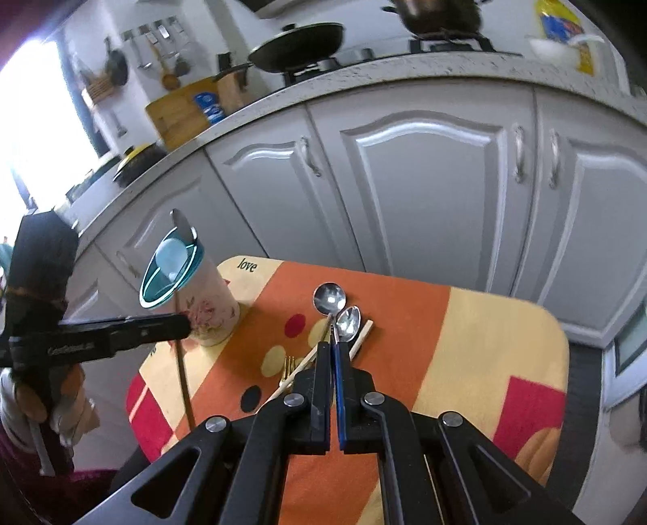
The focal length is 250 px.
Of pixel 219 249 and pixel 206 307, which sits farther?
pixel 219 249

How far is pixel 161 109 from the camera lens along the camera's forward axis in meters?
0.676

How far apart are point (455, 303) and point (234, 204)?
83.0 cm

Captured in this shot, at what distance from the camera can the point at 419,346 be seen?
236 millimetres

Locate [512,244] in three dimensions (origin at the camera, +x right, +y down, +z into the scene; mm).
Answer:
(404, -92, 423)

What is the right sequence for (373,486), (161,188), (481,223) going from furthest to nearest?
(161,188)
(481,223)
(373,486)

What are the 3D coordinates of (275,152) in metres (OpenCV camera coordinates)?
(-0.131, -0.347, 0.569)

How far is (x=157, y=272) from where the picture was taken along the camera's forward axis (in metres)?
0.315

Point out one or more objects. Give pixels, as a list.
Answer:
- chopstick (183, 380)
- silver fork (333, 334)

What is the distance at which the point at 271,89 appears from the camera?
924 millimetres

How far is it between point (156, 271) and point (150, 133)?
94.6 centimetres

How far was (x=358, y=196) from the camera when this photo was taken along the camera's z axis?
0.566 metres

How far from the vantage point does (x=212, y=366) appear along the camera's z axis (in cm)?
30.9

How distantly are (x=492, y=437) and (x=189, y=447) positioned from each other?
22.2 cm

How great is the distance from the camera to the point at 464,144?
0.337 meters

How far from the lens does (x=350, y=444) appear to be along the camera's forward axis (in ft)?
0.218

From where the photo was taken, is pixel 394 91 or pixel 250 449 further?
pixel 394 91

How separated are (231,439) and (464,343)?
0.229 m
